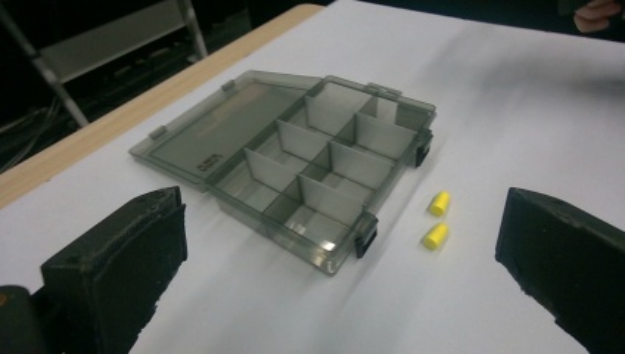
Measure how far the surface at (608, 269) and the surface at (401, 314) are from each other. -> 18.6 cm
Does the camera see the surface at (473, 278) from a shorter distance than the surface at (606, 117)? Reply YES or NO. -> YES
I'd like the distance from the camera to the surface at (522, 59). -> 44.7 cm
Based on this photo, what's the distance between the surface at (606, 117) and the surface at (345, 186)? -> 31.0 cm
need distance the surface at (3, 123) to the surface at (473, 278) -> 202.0 cm
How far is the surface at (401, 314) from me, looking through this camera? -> 22.9 cm
